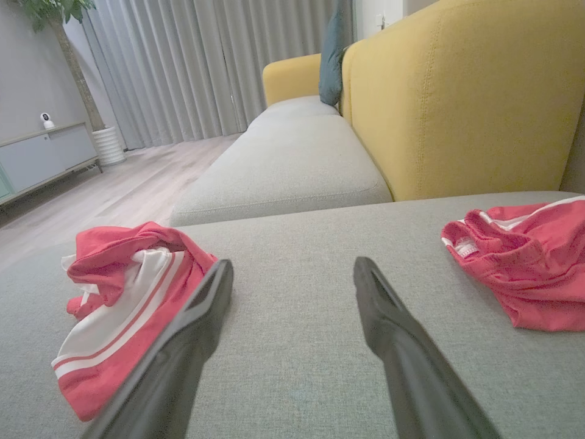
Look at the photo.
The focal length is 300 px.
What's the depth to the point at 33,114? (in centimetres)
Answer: It's about 268.9 cm away.
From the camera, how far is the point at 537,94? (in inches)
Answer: It's roughly 20.6 in from the lens.
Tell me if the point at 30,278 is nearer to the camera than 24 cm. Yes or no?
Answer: no
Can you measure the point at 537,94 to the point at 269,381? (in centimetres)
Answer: That's roughly 63.0 cm.
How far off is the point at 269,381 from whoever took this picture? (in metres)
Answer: 0.234 m from the camera.
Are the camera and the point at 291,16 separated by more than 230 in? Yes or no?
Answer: no
